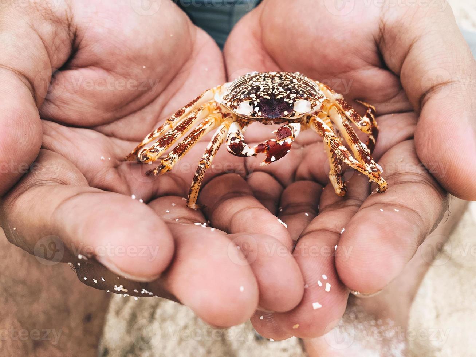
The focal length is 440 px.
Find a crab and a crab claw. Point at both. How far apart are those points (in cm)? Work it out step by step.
Crab: pixel (266, 110), depth ≈ 14.0 cm
Crab claw: pixel (279, 144), depth ≈ 13.2 cm
Difference in the image plane ≈ 1.2 cm
Depth difference = 14.0 − 13.2 = 0.8 cm
Total distance = √(difference in the image plane² + depth difference²) = √(1.2² + 0.8²) = 1.4 cm
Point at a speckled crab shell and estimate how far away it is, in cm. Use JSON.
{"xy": [271, 95], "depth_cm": 14.2}
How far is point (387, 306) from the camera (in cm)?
19.8
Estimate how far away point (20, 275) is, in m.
0.164
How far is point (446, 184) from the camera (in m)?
0.131
